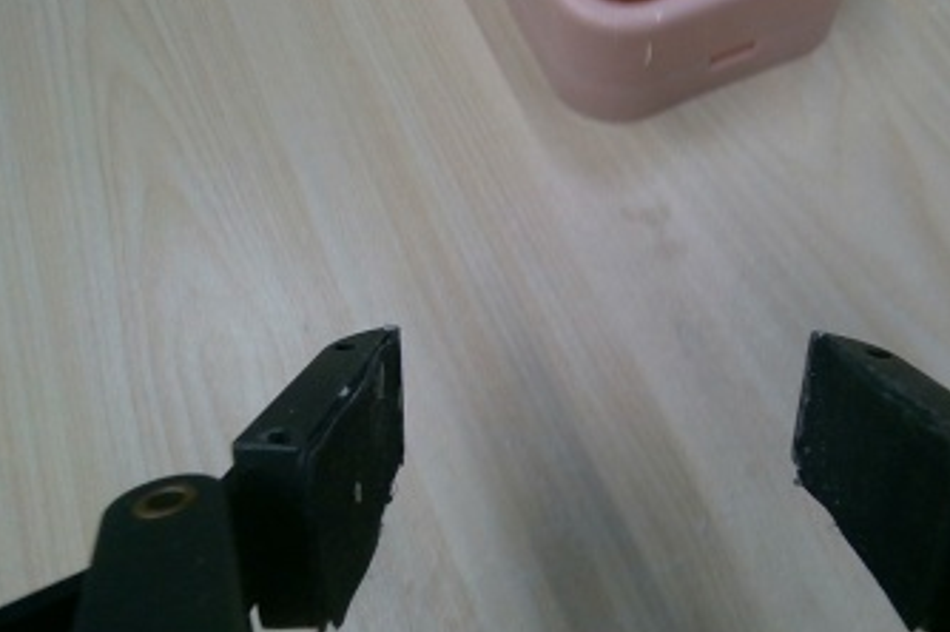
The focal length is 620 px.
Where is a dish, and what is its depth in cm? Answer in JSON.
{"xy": [678, 52], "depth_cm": 15.5}
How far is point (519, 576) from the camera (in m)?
0.137
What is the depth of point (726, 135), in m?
0.167
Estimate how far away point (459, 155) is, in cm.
17.0
